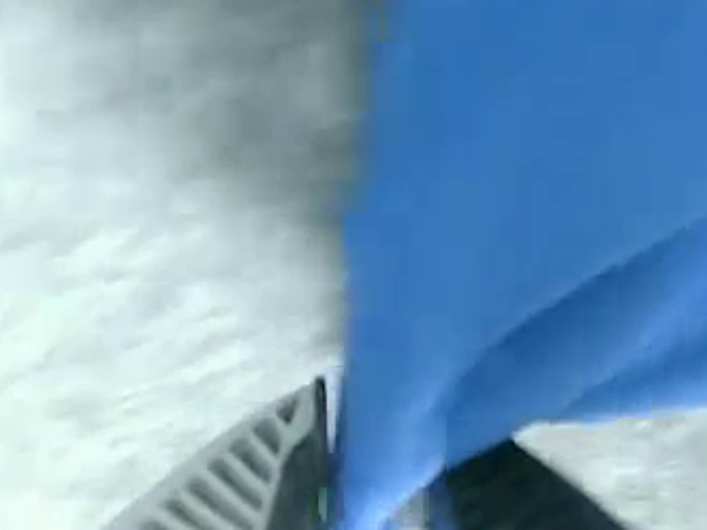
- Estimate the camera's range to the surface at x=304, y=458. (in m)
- 0.117 meters
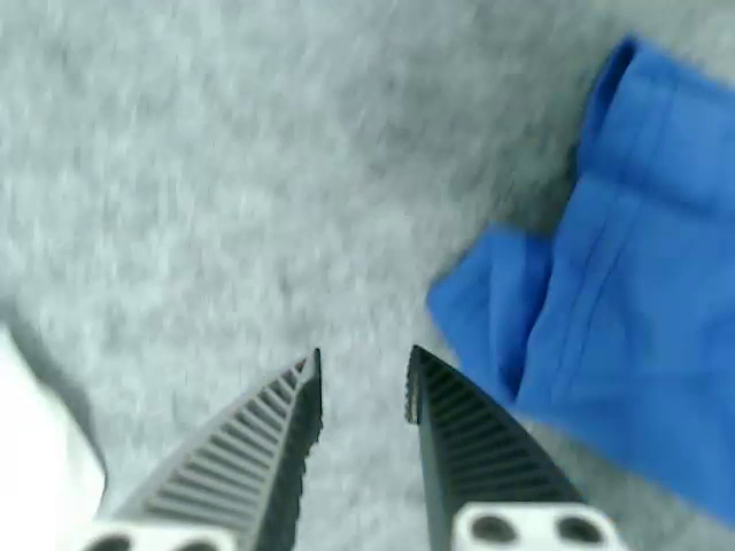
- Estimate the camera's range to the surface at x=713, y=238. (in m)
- 0.170 meters
